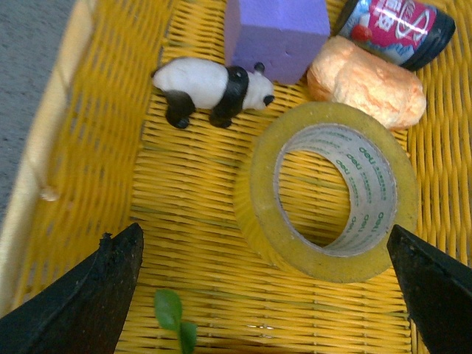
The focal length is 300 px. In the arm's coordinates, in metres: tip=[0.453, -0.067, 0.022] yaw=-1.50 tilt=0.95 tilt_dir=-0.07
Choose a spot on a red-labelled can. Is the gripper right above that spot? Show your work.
Red-labelled can: pixel (398, 25)
Spot straight below the gripper: (217, 270)
Error right in the picture ≈ 0.122 m
Error up in the picture ≈ 0.177 m
Picture right, in the arm's axes = (cos(yaw), sin(yaw)) = (cos(-1.50), sin(-1.50)) = (0.071, -0.997)
Picture up, in the arm's axes = (-sin(yaw), cos(yaw)) = (0.997, 0.071)
Move = error right × picture right + error up × picture up = 0.122 × (0.071, -0.997) + 0.177 × (0.997, 0.071) = (0.185, -0.109) m
New position = tip + move = (0.453, -0.067) + (0.185, -0.109) = (0.638, -0.176) m
Length of the move = √(0.185² + (-0.109)²) = 0.215 m
Lined up (within 0.02 m)? 0.215 ≥ 0.02, so no
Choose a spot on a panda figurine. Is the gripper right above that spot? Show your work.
Panda figurine: pixel (213, 88)
Spot straight below the gripper: (217, 270)
Error right in the picture ≈ -0.015 m
Error up in the picture ≈ 0.101 m
Picture right, in the arm's axes = (cos(yaw), sin(yaw)) = (cos(-1.50), sin(-1.50)) = (0.071, -0.997)
Picture up, in the arm's axes = (-sin(yaw), cos(yaw)) = (0.997, 0.071)
Move = error right × picture right + error up × picture up = -0.015 × (0.071, -0.997) + 0.101 × (0.997, 0.071) = (0.100, 0.022) m
New position = tip + move = (0.453, -0.067) + (0.100, 0.022) = (0.553, -0.045) m
Length of the move = √(0.100² + 0.022²) = 0.102 m
Lined up (within 0.02 m)? 0.102 ≥ 0.02, so no
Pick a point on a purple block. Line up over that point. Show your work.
Purple block: pixel (276, 34)
Spot straight below the gripper: (217, 270)
Error right in the picture ≈ 0.019 m
Error up in the picture ≈ 0.130 m
Picture right, in the arm's axes = (cos(yaw), sin(yaw)) = (cos(-1.50), sin(-1.50)) = (0.071, -0.997)
Picture up, in the arm's axes = (-sin(yaw), cos(yaw)) = (0.997, 0.071)
Move = error right × picture right + error up × picture up = 0.019 × (0.071, -0.997) + 0.130 × (0.997, 0.071) = (0.131, -0.010) m
New position = tip + move = (0.453, -0.067) + (0.131, -0.010) = (0.584, -0.077) m
Length of the move = √(0.131² + (-0.010)²) = 0.131 m
Lined up before moving (within 0.02 m)? 0.131 ≥ 0.02, so no
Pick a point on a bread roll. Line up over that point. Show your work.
Bread roll: pixel (369, 85)
Spot straight below the gripper: (217, 270)
Error right in the picture ≈ 0.088 m
Error up in the picture ≈ 0.115 m
Picture right, in the arm's axes = (cos(yaw), sin(yaw)) = (cos(-1.50), sin(-1.50)) = (0.071, -0.997)
Picture up, in the arm's axes = (-sin(yaw), cos(yaw)) = (0.997, 0.071)
Move = error right × picture right + error up × picture up = 0.088 × (0.071, -0.997) + 0.115 × (0.997, 0.071) = (0.121, -0.080) m
New position = tip + move = (0.453, -0.067) + (0.121, -0.080) = (0.574, -0.147) m
Length of the move = √(0.121² + (-0.080)²) = 0.145 m
Lined up before moving (within 0.02 m)? 0.145 ≥ 0.02, so no
